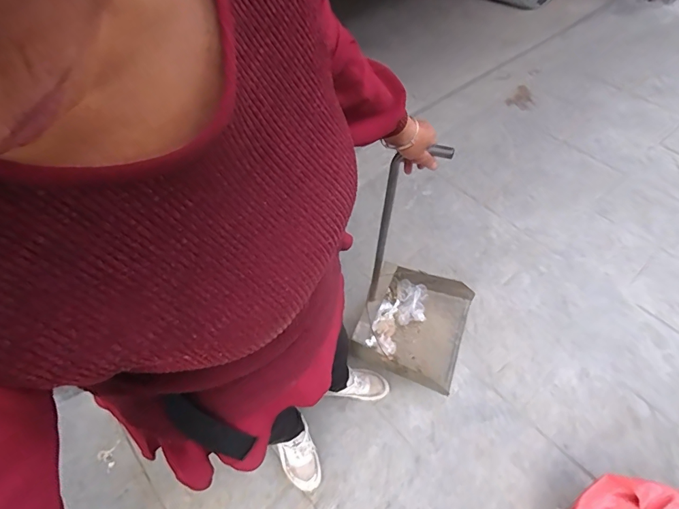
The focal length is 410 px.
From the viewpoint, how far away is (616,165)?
5.727 ft

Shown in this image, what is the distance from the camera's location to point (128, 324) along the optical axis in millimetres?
198

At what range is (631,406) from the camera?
116.8 centimetres

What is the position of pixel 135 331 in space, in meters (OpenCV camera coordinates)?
(-0.099, 0.037, 0.201)

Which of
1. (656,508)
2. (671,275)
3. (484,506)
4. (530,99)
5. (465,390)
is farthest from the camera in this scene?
(530,99)

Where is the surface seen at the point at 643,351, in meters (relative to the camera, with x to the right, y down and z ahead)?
(0.938, 0.299, 1.267)

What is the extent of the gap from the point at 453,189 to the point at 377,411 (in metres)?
0.959

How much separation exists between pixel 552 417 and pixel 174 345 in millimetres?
1237

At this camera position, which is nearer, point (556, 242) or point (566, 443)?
point (566, 443)

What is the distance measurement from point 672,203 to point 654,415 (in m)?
0.884

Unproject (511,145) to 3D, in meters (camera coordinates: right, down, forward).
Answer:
(0.774, -0.493, 1.854)

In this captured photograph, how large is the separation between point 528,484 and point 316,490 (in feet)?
1.810

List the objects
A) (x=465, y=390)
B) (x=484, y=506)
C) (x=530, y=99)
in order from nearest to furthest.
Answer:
(x=484, y=506) < (x=465, y=390) < (x=530, y=99)

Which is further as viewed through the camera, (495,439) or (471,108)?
(471,108)

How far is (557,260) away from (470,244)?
30.4cm

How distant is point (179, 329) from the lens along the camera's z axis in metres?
0.220

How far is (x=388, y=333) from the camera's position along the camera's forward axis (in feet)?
3.901

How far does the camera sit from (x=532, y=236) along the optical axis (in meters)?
1.540

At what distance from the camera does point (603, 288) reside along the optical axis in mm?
1402

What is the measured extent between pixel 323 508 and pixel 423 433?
33.2cm

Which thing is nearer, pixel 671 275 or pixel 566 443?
pixel 566 443

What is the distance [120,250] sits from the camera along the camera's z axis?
0.634 feet

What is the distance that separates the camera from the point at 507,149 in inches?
72.33
